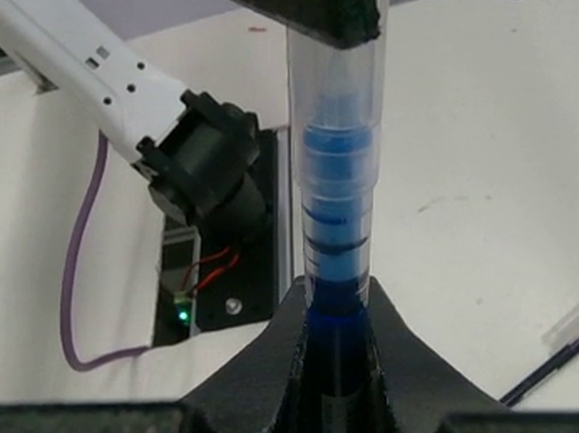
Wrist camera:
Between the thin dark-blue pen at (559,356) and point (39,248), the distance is 493 mm.
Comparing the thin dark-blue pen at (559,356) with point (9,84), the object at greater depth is point (9,84).
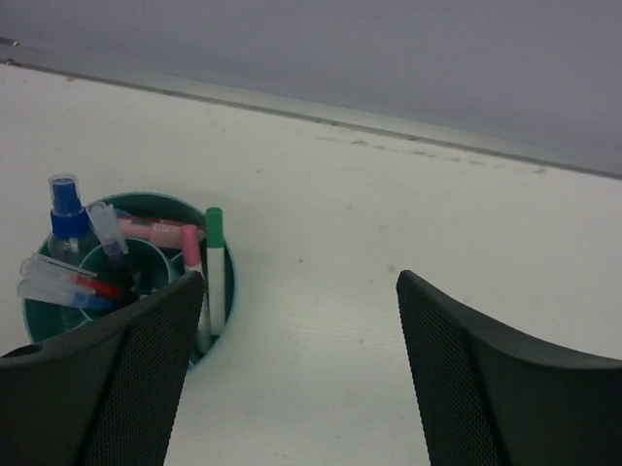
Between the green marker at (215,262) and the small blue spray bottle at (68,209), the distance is 107 mm.
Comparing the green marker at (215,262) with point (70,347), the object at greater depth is the green marker at (215,262).
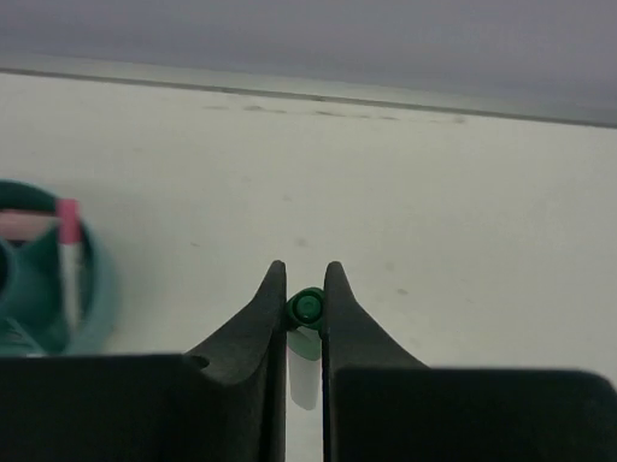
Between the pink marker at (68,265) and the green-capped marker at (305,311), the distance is 248 mm.
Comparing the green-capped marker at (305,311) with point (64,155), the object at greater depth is point (64,155).
